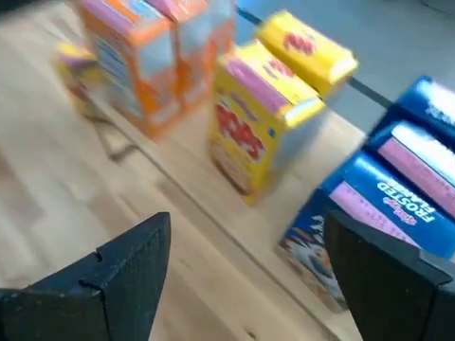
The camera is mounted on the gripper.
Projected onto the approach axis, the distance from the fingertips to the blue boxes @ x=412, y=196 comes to 6cm.
